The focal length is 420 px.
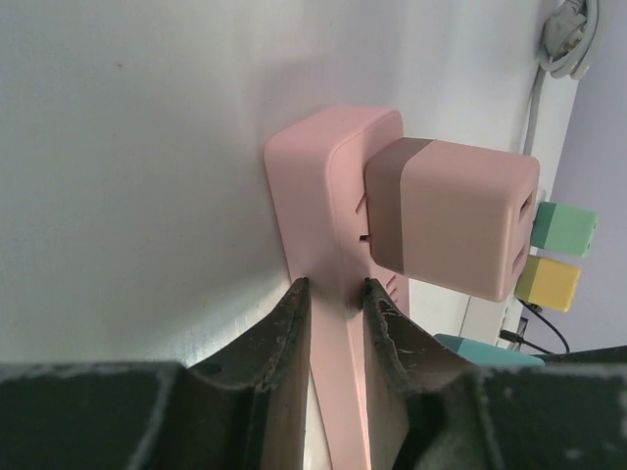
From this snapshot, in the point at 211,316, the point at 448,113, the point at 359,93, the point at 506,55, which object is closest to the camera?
the point at 211,316

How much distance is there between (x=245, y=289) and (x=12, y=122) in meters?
0.078

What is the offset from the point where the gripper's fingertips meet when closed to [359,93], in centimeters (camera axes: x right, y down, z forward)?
(0.9, -7.3, 1.1)

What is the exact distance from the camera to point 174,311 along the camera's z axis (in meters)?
0.119

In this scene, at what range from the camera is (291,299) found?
0.395 feet

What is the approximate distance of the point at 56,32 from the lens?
8.1cm

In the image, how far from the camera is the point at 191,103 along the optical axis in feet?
0.350

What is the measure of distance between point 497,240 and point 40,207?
0.107m

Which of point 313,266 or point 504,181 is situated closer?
point 504,181

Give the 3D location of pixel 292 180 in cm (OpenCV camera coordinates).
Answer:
(-0.6, -1.6, 12.5)

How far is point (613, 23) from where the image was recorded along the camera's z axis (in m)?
0.536

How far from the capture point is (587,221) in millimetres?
337

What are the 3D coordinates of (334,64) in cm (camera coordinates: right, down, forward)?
(0.7, -5.9, 14.5)

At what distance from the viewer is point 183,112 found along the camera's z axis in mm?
106

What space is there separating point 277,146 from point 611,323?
2.309 feet

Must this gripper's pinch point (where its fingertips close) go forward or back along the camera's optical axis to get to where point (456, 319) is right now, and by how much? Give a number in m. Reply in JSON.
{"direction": "forward", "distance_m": 0.202}

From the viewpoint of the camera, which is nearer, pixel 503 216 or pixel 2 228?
pixel 2 228

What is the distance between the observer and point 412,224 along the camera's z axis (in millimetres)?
124

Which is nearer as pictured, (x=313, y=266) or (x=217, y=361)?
(x=217, y=361)

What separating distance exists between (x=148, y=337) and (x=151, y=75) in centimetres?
6.6

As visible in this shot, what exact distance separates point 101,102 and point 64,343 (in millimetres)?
54

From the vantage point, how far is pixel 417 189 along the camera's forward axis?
0.386 feet

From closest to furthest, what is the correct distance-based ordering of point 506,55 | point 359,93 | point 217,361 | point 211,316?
point 217,361 < point 211,316 < point 359,93 < point 506,55

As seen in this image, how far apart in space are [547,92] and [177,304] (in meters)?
0.423

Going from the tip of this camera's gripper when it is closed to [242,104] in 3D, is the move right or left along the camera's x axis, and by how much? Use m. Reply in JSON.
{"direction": "left", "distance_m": 0.028}

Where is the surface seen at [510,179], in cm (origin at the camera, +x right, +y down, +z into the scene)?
(5.2, -1.4, 10.7)

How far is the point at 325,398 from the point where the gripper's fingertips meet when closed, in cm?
5.6
